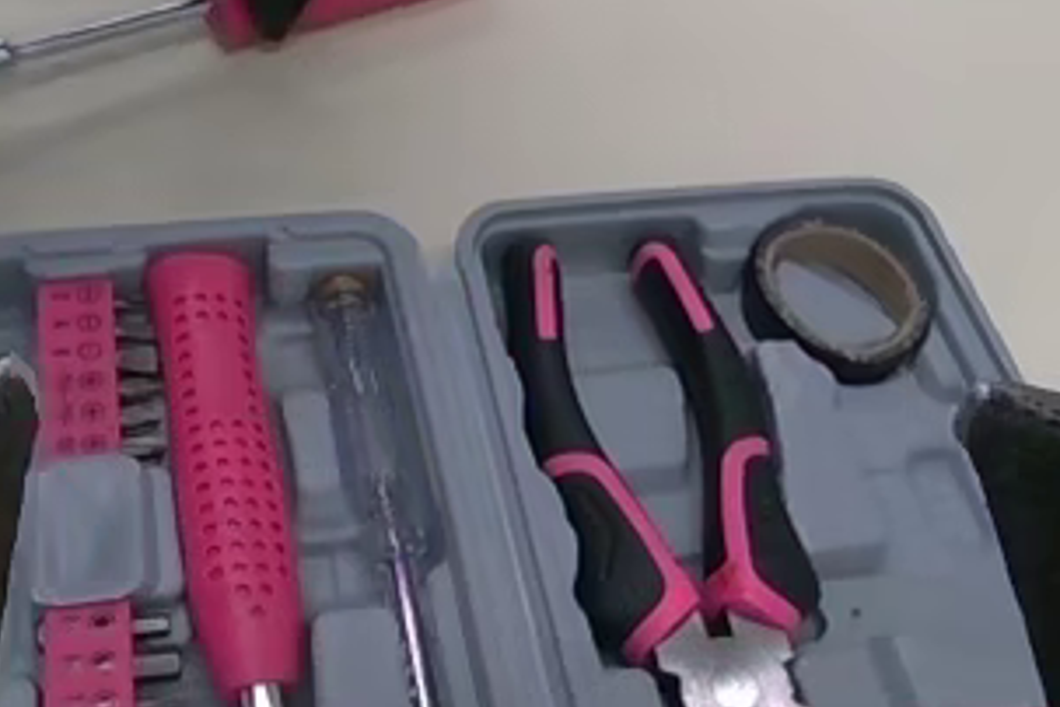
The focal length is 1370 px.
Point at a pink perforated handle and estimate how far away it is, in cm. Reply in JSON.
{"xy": [236, 526], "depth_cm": 26.5}
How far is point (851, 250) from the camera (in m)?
0.33
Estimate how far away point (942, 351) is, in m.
0.32
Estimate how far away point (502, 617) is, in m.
0.26
